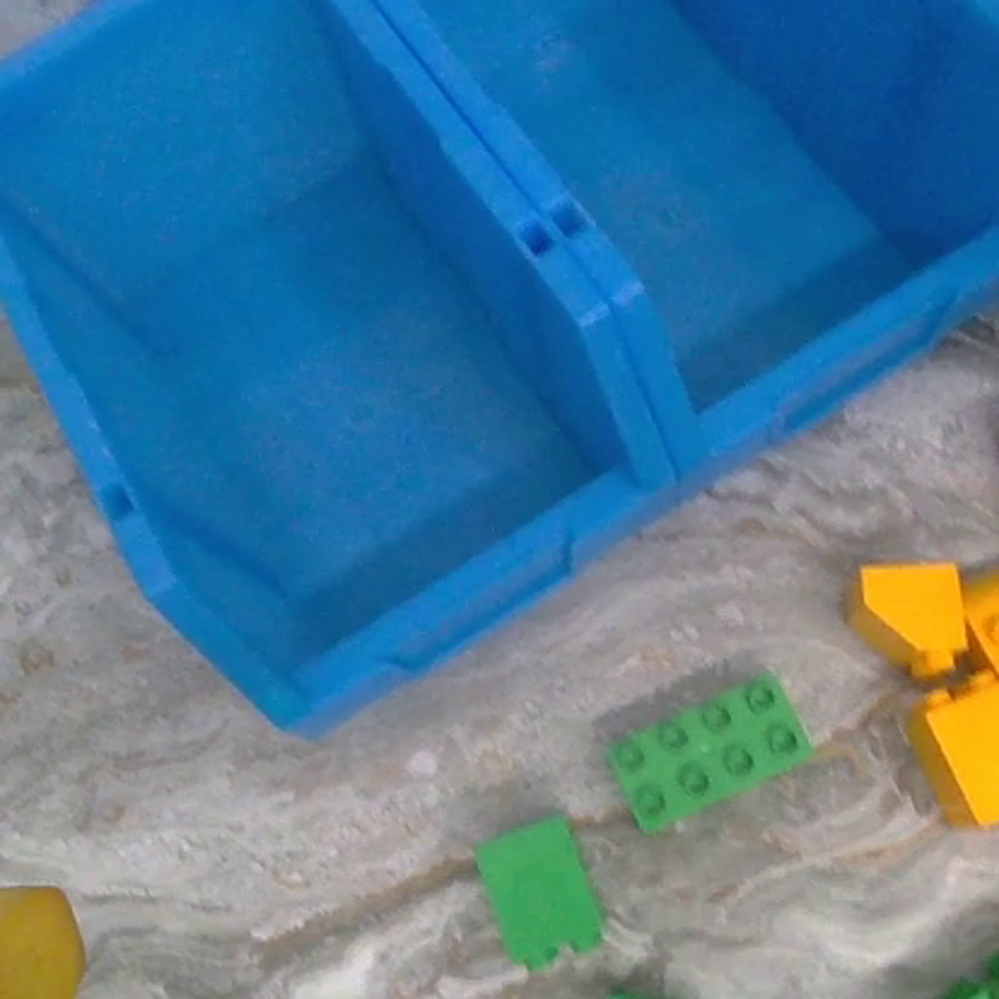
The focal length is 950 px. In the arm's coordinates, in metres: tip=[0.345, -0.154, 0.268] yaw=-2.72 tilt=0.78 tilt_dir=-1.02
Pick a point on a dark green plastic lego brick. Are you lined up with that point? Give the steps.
Dark green plastic lego brick: at (717, 749)
Spot straight below the gripper: (638, 909)
Offset right in the image: about 0.029 m
Offset up in the image: about 0.052 m
Image right, in the arm's axes = (cos(yaw), sin(yaw)) = (cos(-2.72), sin(-2.72)) = (-0.912, -0.409)
Image up, in the arm's axes = (-sin(yaw), cos(yaw)) = (0.409, -0.912)
Move = offset right * image right + offset up * image up = 0.029 * (-0.912, -0.409) + 0.052 * (0.409, -0.912) = (-0.005, -0.059) m
Target = tip + move = (0.345, -0.154) + (-0.005, -0.059) = (0.340, -0.213) m
Distance to move = sqrt((-0.005)^2 + (-0.059)^2) = 0.059 m
Lined up (within 0.02 m)? 0.059 >= 0.02, so no
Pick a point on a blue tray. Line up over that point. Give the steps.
Blue tray: at (394, 295)
Spot straight below the gripper: (638, 909)
Offset right in the image: about -0.094 m
Offset up in the image: about 0.244 m
Image right, in the arm's axes = (cos(yaw), sin(yaw)) = (cos(-2.72), sin(-2.72)) = (-0.912, -0.409)
Image up, in the arm's axes = (-sin(yaw), cos(yaw)) = (0.409, -0.912)
Move = offset right * image right + offset up * image up = -0.094 * (-0.912, -0.409) + 0.244 * (0.409, -0.912) = (0.186, -0.184) m
Target = tip + move = (0.345, -0.154) + (0.186, -0.184) = (0.531, -0.338) m
Distance to move = sqrt(0.186^2 + (-0.184)^2) = 0.262 m
Lined up to begin with (within 0.02 m)? 0.262 >= 0.02, so no
